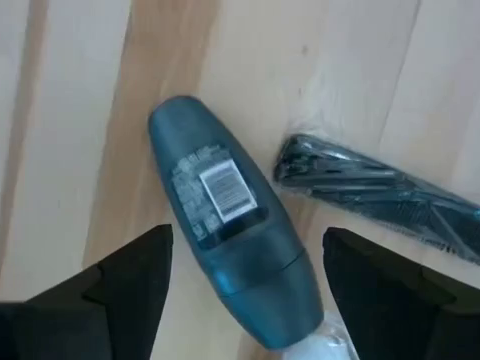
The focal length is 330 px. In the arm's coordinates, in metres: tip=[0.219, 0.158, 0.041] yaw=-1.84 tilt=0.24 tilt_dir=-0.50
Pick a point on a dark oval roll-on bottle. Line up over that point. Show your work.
Dark oval roll-on bottle: pixel (227, 262)
Going straight down, the gripper lands at: (240, 222)
Gap right in the picture ≈ -0.005 m
Gap up in the picture ≈ -0.015 m
Picture right, in the arm's axes = (cos(yaw), sin(yaw)) = (cos(-1.84), sin(-1.84)) = (-0.266, -0.964)
Picture up, in the arm's axes = (-sin(yaw), cos(yaw)) = (0.964, -0.266)
Move = gap right * picture right + gap up * picture up = -0.005 * (-0.266, -0.964) + (-0.015) * (0.964, -0.266) = (-0.013, 0.009) m
Goal = tip + move = (0.219, 0.158) + (-0.013, 0.009) = (0.206, 0.167) m
Length of the move = sqrt((-0.013)^2 + 0.009^2) = 0.016 m
Already lined up (within 0.02 m)? 0.016 < 0.02, so yes
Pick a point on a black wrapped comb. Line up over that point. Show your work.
Black wrapped comb: pixel (392, 198)
Going straight down, the gripper lands at: (240, 222)
Gap right in the picture ≈ 0.082 m
Gap up in the picture ≈ 0.004 m
Picture right, in the arm's axes = (cos(yaw), sin(yaw)) = (cos(-1.84), sin(-1.84)) = (-0.266, -0.964)
Picture up, in the arm's axes = (-sin(yaw), cos(yaw)) = (0.964, -0.266)
Move = gap right * picture right + gap up * picture up = 0.082 * (-0.266, -0.964) + 0.004 * (0.964, -0.266) = (-0.018, -0.080) m
Goal = tip + move = (0.219, 0.158) + (-0.018, -0.080) = (0.201, 0.078) m
Length of the move = sqrt((-0.018)^2 + (-0.080)^2) = 0.082 m
Already lined up (within 0.02 m)? 0.082 >= 0.02, so no
